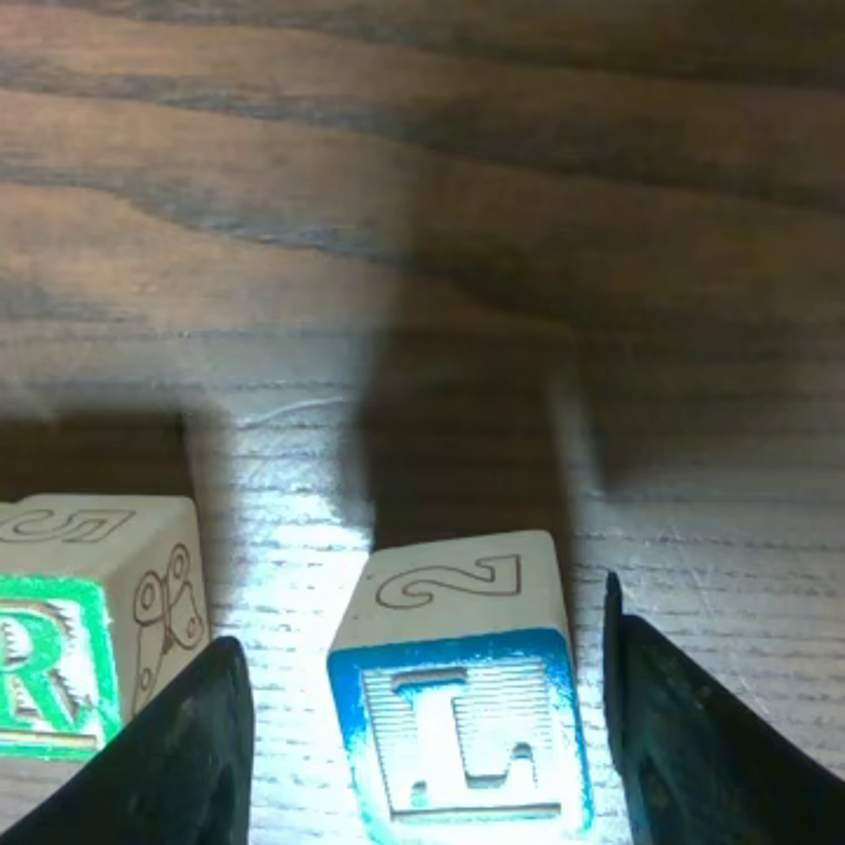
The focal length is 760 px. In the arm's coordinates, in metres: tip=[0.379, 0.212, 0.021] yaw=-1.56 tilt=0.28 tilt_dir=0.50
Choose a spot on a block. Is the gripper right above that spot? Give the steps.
Block: pixel (451, 667)
Going straight down, the gripper lands at: (408, 698)
Error right in the picture: about 0.005 m
Error up in the picture: about 0.006 m
Picture right, in the arm's axes = (cos(yaw), sin(yaw)) = (cos(-1.56), sin(-1.56)) = (0.011, -1.000)
Picture up, in the arm's axes = (-sin(yaw), cos(yaw)) = (1.000, 0.011)
Move = error right * picture right + error up * picture up = 0.005 * (0.011, -1.000) + 0.006 * (1.000, 0.011) = (0.006, -0.005) m
New position = tip + move = (0.379, 0.212) + (0.006, -0.005) = (0.385, 0.207) m
Length of the move = sqrt(0.006^2 + (-0.005)^2) = 0.008 m
Lined up (within 0.02 m)? 0.008 < 0.02, so yes
